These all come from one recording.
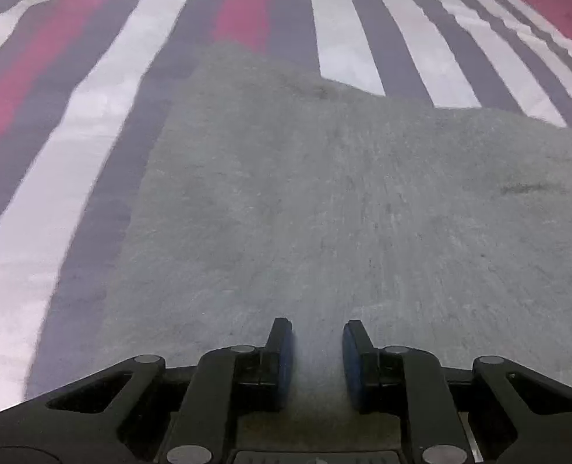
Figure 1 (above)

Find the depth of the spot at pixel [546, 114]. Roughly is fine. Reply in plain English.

The distance from the camera to the spot at pixel [546, 114] is 0.38 meters.

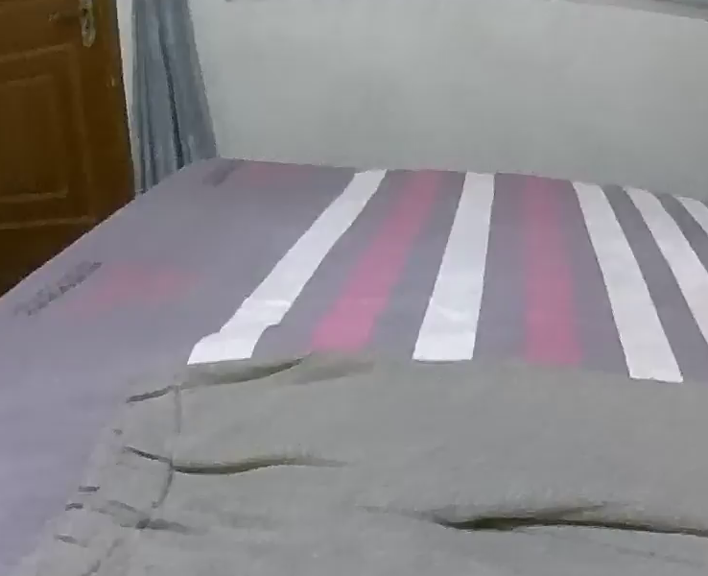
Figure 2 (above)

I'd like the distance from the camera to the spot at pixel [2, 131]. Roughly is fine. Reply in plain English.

The estimated depth of the spot at pixel [2, 131] from the camera is 2.20 meters.

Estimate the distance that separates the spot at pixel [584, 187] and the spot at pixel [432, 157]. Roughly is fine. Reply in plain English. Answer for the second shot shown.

The segment joining the spot at pixel [584, 187] and the spot at pixel [432, 157] has a length of 0.81 meters.

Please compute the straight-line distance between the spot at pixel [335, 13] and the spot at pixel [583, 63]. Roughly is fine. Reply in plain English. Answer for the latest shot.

The distance of the spot at pixel [335, 13] from the spot at pixel [583, 63] is about 0.70 meters.

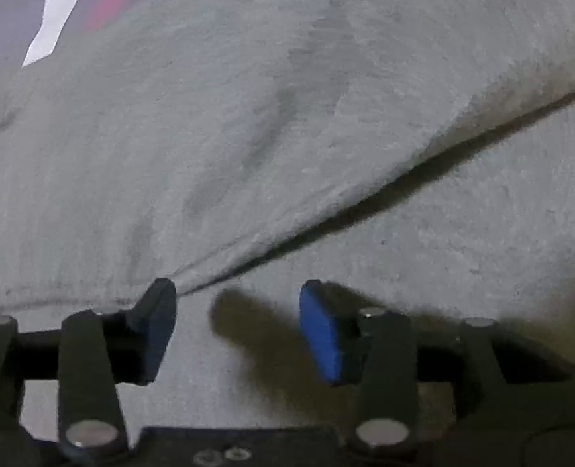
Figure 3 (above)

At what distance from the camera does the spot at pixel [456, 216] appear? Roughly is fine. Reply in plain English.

From the look of it, the spot at pixel [456, 216] is 0.16 meters from the camera.

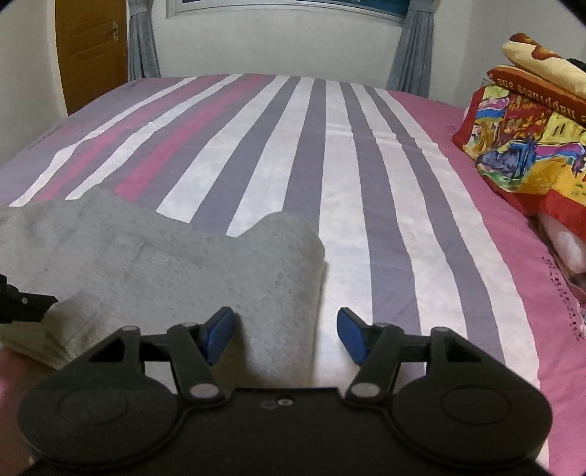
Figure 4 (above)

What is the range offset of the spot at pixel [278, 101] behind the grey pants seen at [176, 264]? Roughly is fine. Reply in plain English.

The front-to-back separation from the grey pants seen at [176, 264] back to the spot at pixel [278, 101] is 0.42 meters.

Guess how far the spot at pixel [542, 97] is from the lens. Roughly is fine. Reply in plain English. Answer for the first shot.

The distance between the lens and the spot at pixel [542, 97] is 0.40 meters.

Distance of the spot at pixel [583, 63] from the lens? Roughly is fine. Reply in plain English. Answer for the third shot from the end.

The picture puts the spot at pixel [583, 63] at a depth of 1.89 meters.

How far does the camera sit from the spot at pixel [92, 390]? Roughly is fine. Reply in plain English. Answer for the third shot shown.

From where the picture was taken, the spot at pixel [92, 390] is about 0.07 meters away.

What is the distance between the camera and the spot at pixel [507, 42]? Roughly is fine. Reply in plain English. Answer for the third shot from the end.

In camera coordinates, the spot at pixel [507, 42] has a depth of 1.91 meters.

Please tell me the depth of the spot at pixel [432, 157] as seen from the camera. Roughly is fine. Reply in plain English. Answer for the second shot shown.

The spot at pixel [432, 157] lies at roughly 2.04 meters from the camera.

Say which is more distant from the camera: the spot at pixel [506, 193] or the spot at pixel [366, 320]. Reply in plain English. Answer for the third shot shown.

Between the spot at pixel [506, 193] and the spot at pixel [366, 320], the greater distance from the camera belongs to the spot at pixel [506, 193].

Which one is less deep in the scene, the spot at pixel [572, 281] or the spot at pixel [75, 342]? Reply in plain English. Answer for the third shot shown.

Between the spot at pixel [572, 281] and the spot at pixel [75, 342], the one more in the foreground is the spot at pixel [75, 342].

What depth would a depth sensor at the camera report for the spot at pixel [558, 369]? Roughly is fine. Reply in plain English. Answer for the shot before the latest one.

The spot at pixel [558, 369] lies at roughly 0.07 meters from the camera.

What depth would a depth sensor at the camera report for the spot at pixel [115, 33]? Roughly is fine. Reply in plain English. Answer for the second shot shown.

The depth of the spot at pixel [115, 33] is 2.02 meters.

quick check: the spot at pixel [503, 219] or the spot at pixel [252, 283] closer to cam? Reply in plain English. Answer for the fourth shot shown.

Looking at the spot at pixel [503, 219] and the spot at pixel [252, 283], what sits nearer the lens is the spot at pixel [252, 283].

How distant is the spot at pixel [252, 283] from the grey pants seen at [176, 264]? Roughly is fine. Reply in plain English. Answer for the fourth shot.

A straight line from the grey pants seen at [176, 264] to the spot at pixel [252, 283] would be 0.12 meters long.

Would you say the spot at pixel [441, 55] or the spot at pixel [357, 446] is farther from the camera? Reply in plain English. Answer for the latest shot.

Ranking the spot at pixel [441, 55] and the spot at pixel [357, 446] by depth, the farther comes out as the spot at pixel [441, 55].

